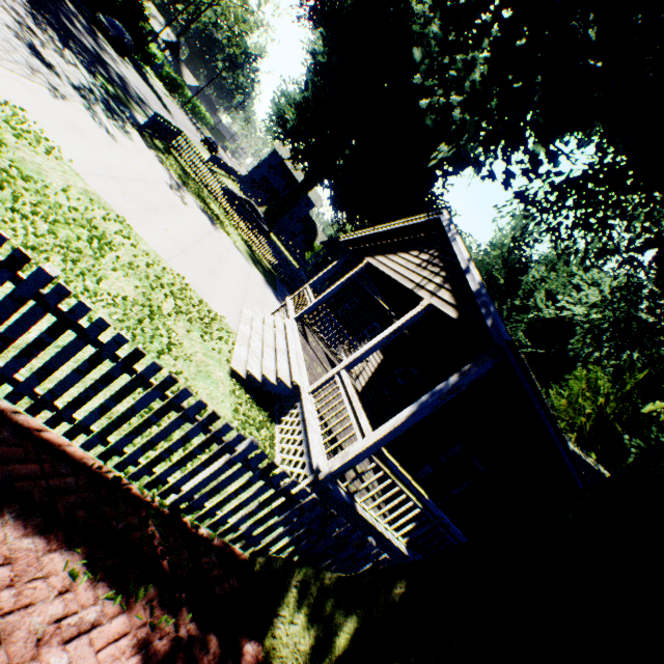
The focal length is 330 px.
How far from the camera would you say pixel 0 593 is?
2.28 metres

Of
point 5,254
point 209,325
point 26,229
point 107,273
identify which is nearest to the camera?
point 5,254

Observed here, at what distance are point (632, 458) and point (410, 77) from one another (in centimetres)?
3381

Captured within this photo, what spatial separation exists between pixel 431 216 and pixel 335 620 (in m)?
9.36

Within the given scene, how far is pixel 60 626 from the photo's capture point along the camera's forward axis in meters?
2.43

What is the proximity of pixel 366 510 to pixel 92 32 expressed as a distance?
35435 mm

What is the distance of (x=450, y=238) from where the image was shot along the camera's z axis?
7.83m

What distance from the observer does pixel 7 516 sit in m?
2.58

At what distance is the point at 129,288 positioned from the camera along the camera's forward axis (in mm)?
6152

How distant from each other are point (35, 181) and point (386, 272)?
8.09 m

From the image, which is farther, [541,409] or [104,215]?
[104,215]

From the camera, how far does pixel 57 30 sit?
1473cm

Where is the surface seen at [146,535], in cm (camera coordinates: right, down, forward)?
(-186, 205, 334)

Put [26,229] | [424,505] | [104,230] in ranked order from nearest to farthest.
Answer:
[26,229] < [104,230] < [424,505]

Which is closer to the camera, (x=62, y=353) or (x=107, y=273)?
(x=62, y=353)

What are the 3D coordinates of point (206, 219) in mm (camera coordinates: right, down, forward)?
(-6037, -5436, 16031)

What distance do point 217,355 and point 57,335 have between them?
462 centimetres

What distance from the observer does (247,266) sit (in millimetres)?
17109

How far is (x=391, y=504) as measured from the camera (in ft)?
19.8

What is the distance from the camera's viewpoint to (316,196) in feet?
187

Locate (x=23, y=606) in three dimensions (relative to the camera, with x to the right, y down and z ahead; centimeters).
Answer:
(-217, 193, 233)

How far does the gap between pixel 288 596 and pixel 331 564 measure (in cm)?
98

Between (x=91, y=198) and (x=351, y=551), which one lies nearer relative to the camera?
(x=351, y=551)
